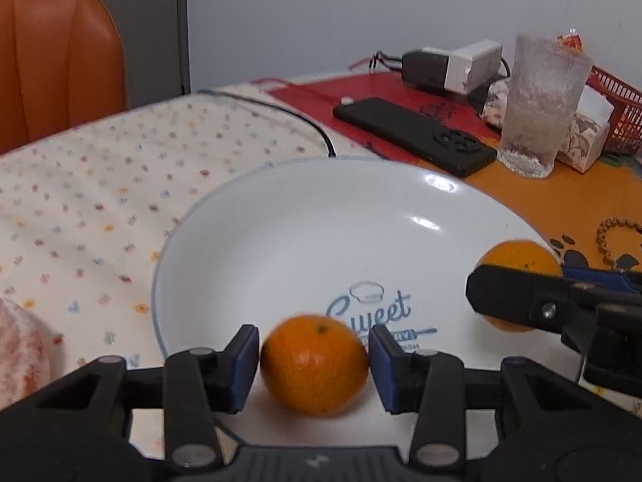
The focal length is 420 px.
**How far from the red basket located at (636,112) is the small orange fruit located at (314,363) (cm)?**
Around 52.1 centimetres.

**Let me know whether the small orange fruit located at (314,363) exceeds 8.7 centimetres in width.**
No.

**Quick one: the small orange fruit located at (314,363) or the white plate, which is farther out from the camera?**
The white plate.

